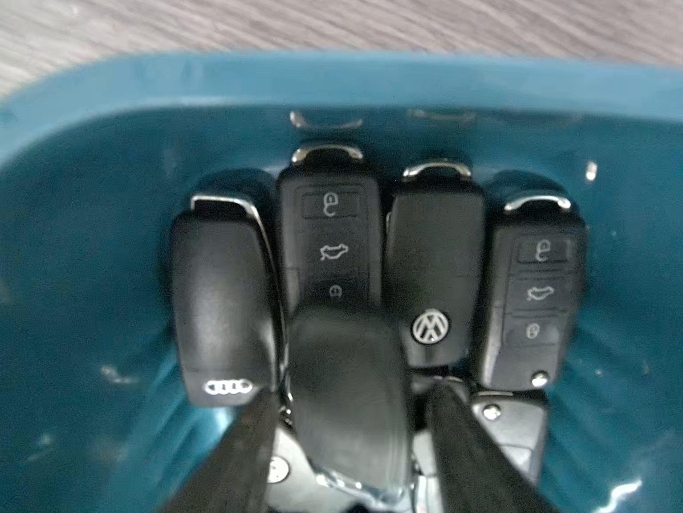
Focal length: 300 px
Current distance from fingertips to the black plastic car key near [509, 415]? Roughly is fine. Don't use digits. fifty-nine millimetres
